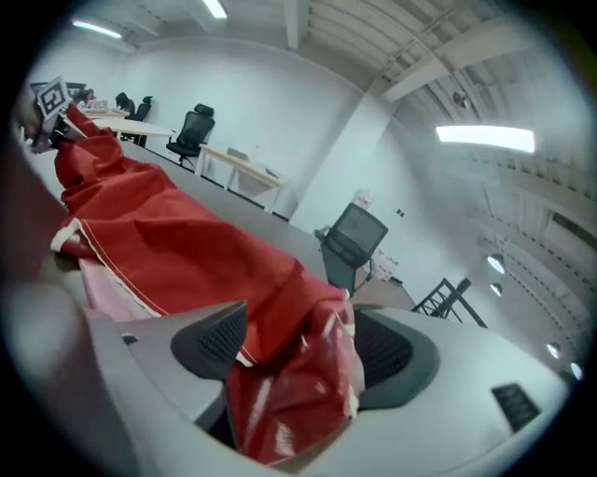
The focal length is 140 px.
Question: Where in the image do you see a black chair, and how far from the camera (in metres)?
Answer: (352, 240), 1.30 m

Question: What's the as-the-crow-flies distance from point (394, 143) to point (343, 244)?
Answer: 2.09 m

Question: Relative to the camera, is point (310, 163) farther off than point (426, 267)?
Answer: no

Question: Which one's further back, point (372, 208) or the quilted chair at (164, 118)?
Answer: can't see any quilted chair

Question: Where in the image can you see a pale desk?
Answer: (247, 171)

